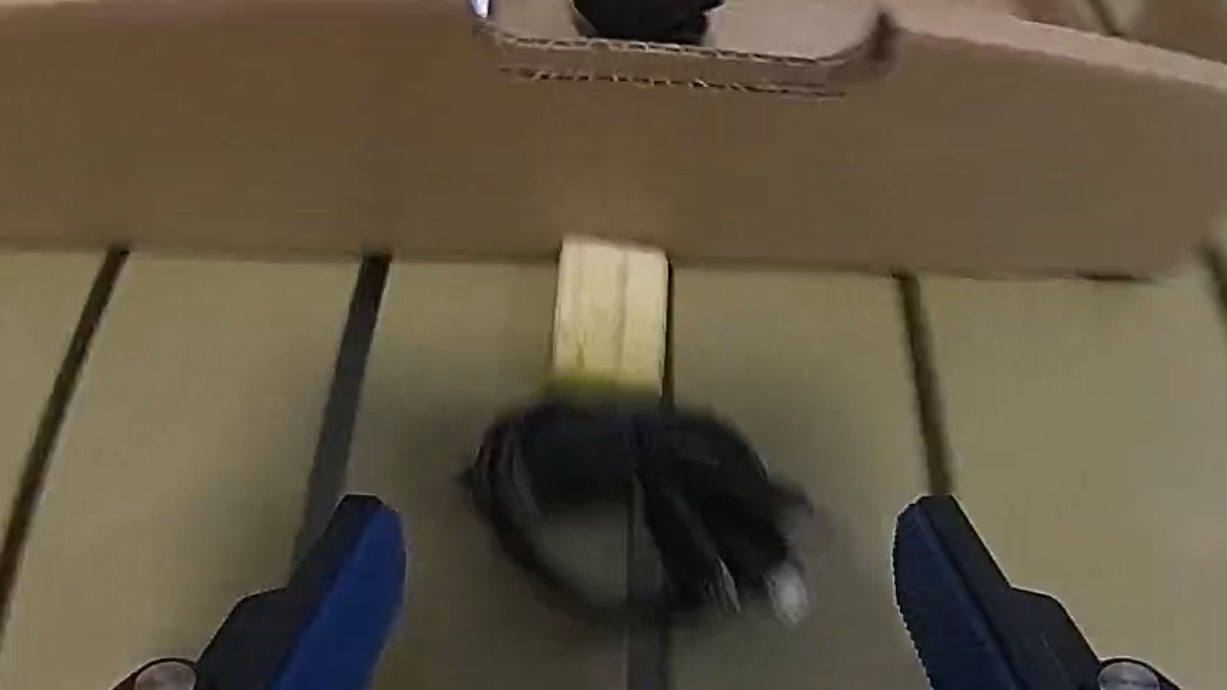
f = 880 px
Along the camera's axes, how far is it from the small yellow block at pixel (610, 322) to the cardboard tray at pixel (870, 110) in each of left/right, up/down and forward/back? [cm] Use signs: + is right and up and forward. [4.7, 3.8, -1.2]
Is the 4 cm opening of the gripper too small for the small yellow block at pixel (610, 322)? Yes or no? No.
